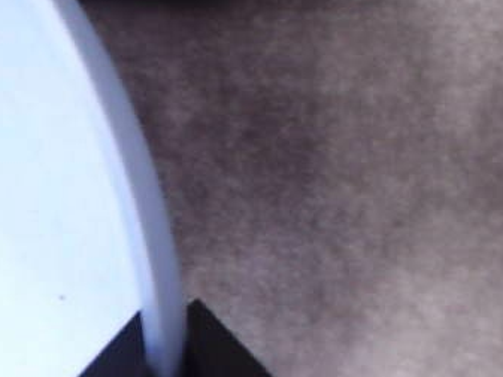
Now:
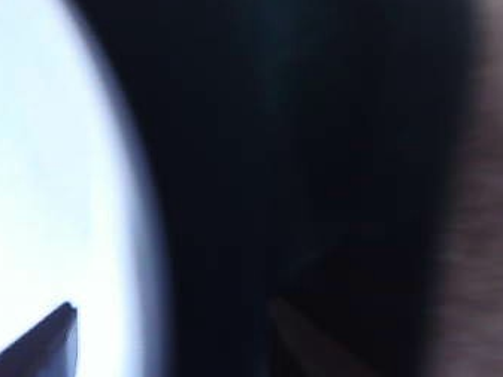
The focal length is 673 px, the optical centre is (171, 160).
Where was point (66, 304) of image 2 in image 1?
on the gripper
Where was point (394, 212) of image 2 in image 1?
out of view
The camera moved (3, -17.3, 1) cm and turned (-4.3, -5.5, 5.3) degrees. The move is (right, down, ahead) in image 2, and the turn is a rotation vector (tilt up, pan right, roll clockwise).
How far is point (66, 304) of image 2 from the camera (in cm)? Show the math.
Same point in image 1: it moves with the camera, so can't triangulate
Depth by eye ≈ 12.3 cm
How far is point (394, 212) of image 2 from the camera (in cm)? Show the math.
Same point in image 1: out of view, so can't triangulate
Depth by eye ≈ 11.4 cm
